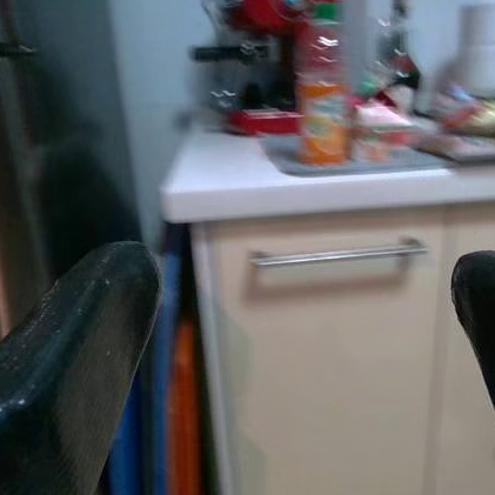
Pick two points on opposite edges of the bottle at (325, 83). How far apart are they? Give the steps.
Real span ≈ 5.7 cm
Edges: (297, 85), (344, 83)
Apparent span = √((344 - 297)² + (85 - 83)²) = 47 px
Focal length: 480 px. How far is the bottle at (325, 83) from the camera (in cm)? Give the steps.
Distance from the camera = focal length · real span / apparent span = 480 · 5.7 / 47 = 58.2 cm
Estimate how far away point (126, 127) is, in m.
0.99
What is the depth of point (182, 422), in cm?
58.3
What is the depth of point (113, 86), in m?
0.91
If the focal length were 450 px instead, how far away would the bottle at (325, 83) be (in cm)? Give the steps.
Distance from the camera = focal length · real span / apparent span = 450 · 5.7 / 47 = 54.6 cm
